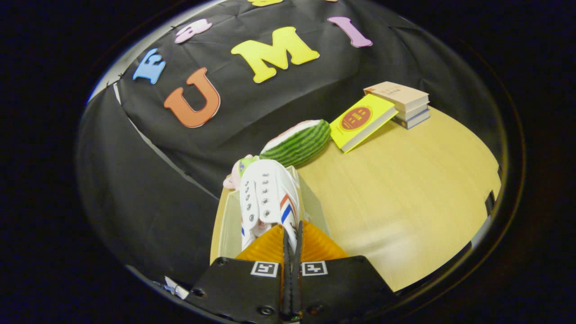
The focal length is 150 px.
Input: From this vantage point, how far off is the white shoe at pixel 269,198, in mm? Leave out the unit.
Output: 148
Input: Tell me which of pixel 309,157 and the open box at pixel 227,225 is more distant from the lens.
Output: pixel 309,157
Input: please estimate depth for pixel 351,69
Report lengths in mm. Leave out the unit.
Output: 548
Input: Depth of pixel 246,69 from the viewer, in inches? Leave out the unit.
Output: 19.5
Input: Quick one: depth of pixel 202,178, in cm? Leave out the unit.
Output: 82.6
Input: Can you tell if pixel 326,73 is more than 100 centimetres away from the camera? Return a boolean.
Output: False
